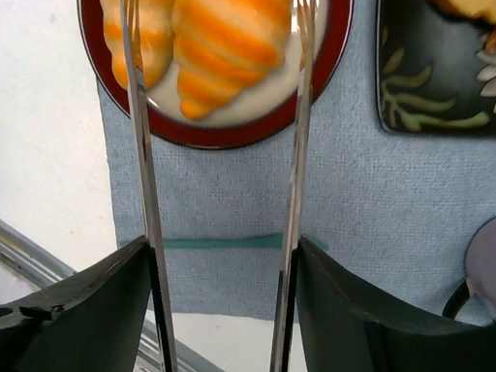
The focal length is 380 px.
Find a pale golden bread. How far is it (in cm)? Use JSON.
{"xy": [232, 14], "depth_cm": 23.5}
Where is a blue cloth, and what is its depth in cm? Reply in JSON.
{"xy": [397, 204], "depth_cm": 30.3}
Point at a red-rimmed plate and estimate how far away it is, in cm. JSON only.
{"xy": [262, 112], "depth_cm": 29.8}
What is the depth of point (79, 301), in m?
0.083
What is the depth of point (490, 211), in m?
0.295
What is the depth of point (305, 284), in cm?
12.6
